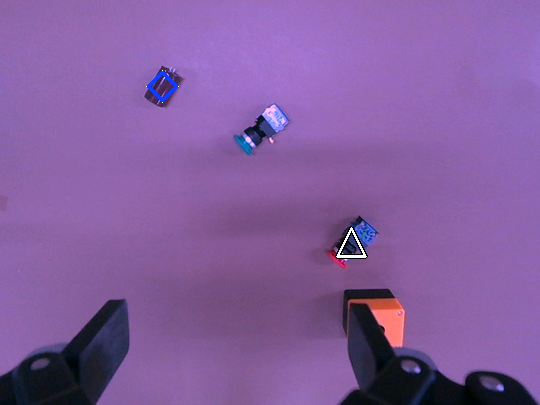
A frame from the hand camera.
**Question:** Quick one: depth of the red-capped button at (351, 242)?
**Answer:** It's about 0.567 m away.

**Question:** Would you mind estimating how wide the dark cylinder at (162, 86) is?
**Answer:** 0.035 m, roughly.

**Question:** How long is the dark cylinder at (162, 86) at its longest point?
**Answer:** About 0.055 m.

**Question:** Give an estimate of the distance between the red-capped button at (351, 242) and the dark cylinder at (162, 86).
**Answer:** Around 0.357 m, point to point.

